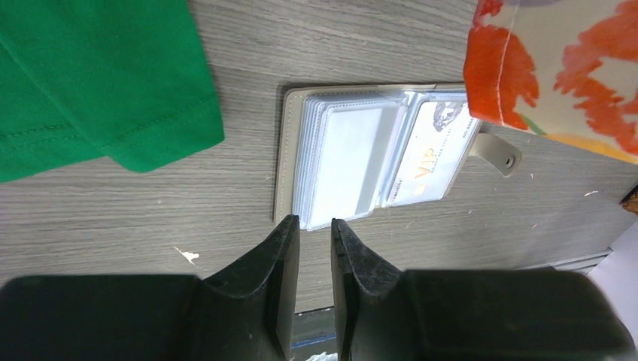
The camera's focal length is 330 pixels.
Tell me where the white credit card is, measured from the fingertips: x, y, z in centimetres, camera axes x right, y down, z forward.
=> [9.1, -5.6, 7.6]
